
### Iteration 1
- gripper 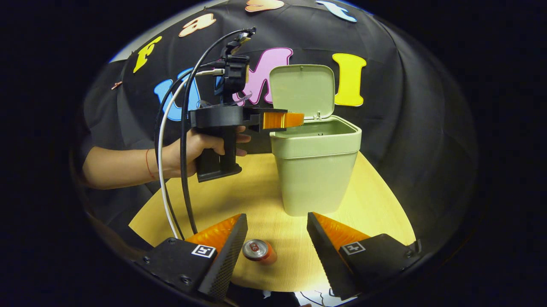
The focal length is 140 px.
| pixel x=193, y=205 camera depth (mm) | 439 |
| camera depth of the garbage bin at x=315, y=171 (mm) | 280 |
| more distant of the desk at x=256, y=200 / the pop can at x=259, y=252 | desk |

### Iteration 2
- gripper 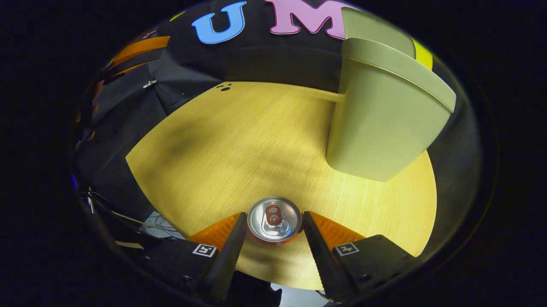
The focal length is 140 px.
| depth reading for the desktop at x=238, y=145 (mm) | 324 |
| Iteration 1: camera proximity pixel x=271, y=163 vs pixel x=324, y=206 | pixel x=324, y=206 |
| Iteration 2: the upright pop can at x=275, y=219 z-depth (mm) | 112 |
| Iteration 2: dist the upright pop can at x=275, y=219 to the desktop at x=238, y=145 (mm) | 249 |
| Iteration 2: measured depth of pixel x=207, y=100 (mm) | 542 |
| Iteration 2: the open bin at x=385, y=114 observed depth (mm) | 132 |
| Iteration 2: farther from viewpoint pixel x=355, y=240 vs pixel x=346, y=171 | pixel x=346, y=171 |
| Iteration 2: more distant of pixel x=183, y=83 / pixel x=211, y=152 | pixel x=183, y=83 |
